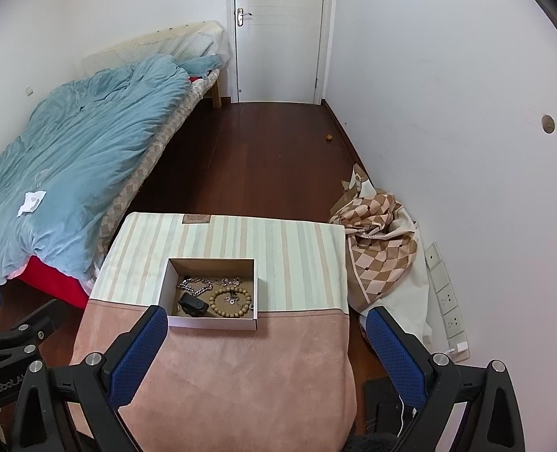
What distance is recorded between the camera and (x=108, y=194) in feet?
1.832

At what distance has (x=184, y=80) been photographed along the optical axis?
46.02 inches

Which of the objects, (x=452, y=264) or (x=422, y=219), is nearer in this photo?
(x=452, y=264)

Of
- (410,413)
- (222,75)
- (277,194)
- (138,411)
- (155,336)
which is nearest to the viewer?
(155,336)

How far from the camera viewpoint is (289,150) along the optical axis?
1636 mm

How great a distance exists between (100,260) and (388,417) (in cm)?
107.5

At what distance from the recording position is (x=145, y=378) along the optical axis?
32.8 centimetres

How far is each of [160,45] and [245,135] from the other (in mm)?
1254

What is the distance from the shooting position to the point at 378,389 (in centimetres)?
66.4

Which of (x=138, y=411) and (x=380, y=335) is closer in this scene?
(x=380, y=335)

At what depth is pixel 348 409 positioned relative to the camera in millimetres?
328

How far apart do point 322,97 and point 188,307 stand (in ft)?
8.025

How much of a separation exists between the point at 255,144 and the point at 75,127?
121.8 cm

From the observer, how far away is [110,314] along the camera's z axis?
401 mm

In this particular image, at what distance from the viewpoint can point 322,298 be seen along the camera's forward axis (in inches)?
18.47

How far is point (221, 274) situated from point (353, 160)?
4.621 feet

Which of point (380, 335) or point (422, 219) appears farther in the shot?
point (422, 219)

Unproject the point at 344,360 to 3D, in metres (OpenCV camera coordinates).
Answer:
(0.129, 0.253, 0.391)

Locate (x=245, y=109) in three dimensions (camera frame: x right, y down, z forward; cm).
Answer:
(-30.5, -114.1, 212.2)

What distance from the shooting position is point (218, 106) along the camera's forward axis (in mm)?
2132

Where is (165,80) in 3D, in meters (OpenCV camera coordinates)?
(-0.654, -0.877, 1.116)

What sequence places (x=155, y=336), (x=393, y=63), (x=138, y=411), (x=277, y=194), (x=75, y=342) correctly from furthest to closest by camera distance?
(x=277, y=194) → (x=393, y=63) → (x=75, y=342) → (x=138, y=411) → (x=155, y=336)

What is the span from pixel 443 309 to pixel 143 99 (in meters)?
1.547
